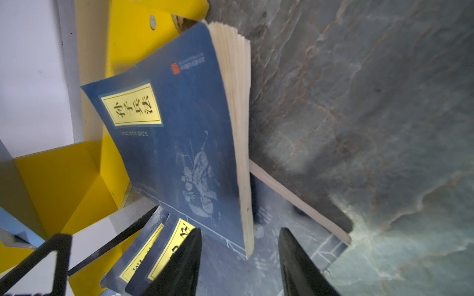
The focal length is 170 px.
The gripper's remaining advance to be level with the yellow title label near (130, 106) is 9.0 centimetres.
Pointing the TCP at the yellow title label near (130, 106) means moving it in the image up.
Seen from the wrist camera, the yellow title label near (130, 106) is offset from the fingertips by 9.7 centimetres left.
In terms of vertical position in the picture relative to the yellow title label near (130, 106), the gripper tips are further down.
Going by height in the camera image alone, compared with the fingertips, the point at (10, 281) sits lower.
